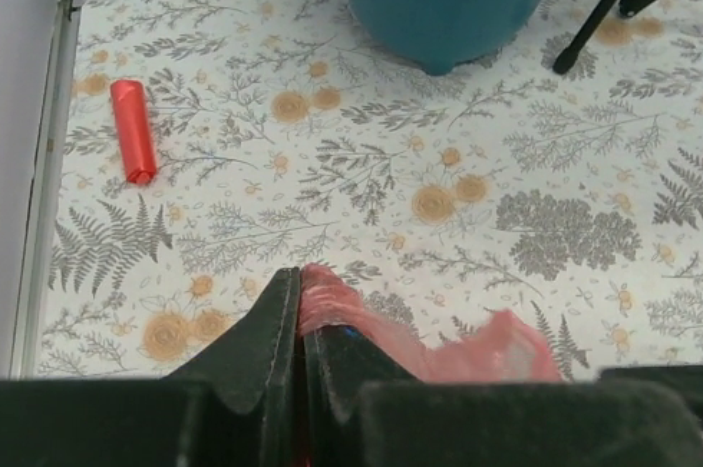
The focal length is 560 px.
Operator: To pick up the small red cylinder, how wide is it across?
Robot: 35 mm
